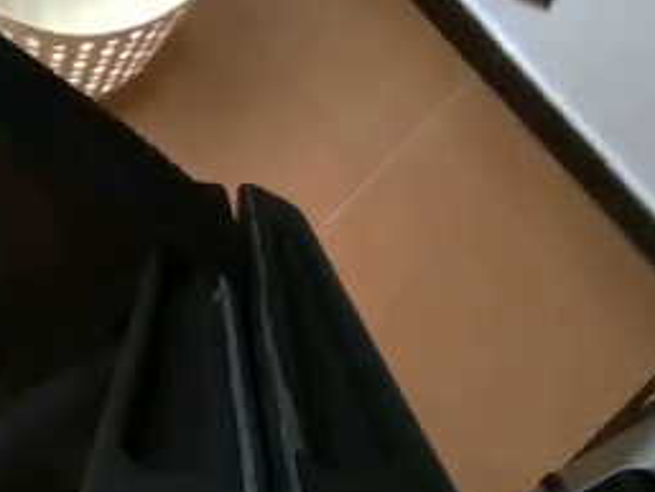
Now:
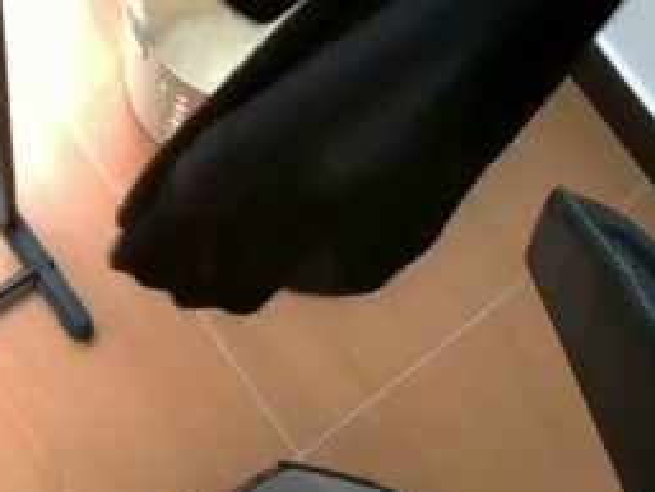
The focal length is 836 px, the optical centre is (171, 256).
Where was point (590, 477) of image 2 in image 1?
[447, 356]
